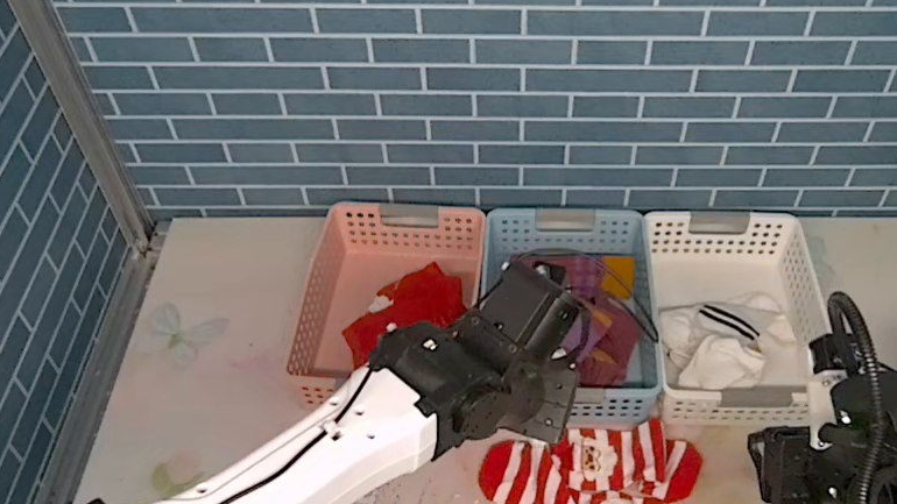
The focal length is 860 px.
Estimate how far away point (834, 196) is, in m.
1.236
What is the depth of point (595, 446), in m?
1.002
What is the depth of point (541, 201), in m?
1.236
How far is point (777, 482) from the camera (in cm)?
70.2
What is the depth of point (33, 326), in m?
1.007
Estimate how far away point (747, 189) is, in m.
1.233
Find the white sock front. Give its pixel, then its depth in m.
(751, 317), 1.073 m
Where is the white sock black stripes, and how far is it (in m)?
(727, 350), 1.005 m
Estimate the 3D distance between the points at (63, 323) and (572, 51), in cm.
71.8
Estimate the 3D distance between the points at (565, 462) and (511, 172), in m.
0.431
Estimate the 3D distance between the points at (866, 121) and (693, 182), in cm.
23.7
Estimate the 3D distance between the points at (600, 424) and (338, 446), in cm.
53.7
